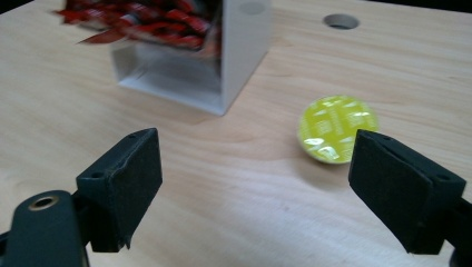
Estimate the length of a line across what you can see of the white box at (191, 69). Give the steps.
Real span: about 15.9 cm
Opposite edges: (141, 89), (269, 39)
Apparent span = sqrt((269 - 141)^2 + (89 - 39)^2) = 137 px
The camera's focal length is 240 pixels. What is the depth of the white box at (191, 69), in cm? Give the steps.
Distance from the camera = focal length * real span / apparent span = 240 * 15.9 / 137 = 27.9 cm
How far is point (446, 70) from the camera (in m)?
0.26
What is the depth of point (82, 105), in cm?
25.7
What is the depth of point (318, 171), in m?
0.19
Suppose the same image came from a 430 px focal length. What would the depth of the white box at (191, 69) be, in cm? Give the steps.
Distance from the camera = focal length * real span / apparent span = 430 * 15.9 / 137 = 49.9 cm
